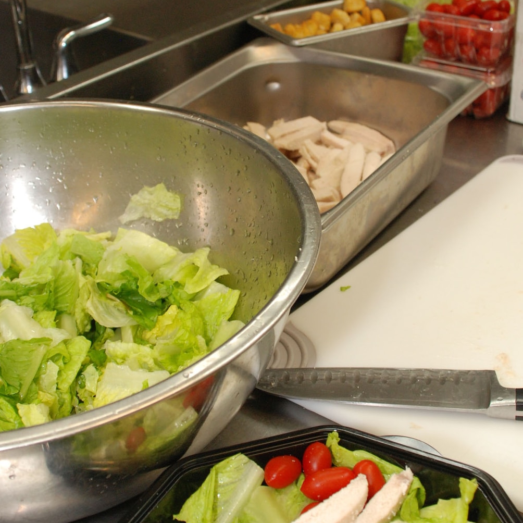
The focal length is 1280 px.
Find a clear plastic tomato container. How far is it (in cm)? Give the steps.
Location: (469, 23)
Edges: (421, 35), (514, 11)
Size in pixels = sqrt((514 - 421)^2 + (35 - 11)^2) = 96 px
Physical size ≈ 12.3 cm
Distance from the camera = focal length * physical size / size in pixels = 1280 * 12.3 / 96 = 164.0 cm
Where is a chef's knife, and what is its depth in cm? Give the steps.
Location: (399, 389)
Edges: (259, 378), (522, 397)
Size in pixels = sqrt((522 - 259)^2 + (397 - 378)^2) = 264 px
Physical size ≈ 24.6 cm
Distance from the camera = focal length * physical size / size in pixels = 1280 * 24.6 / 264 = 119.3 cm
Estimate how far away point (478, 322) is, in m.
1.324
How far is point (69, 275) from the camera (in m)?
1.245
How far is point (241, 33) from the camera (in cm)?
172.6
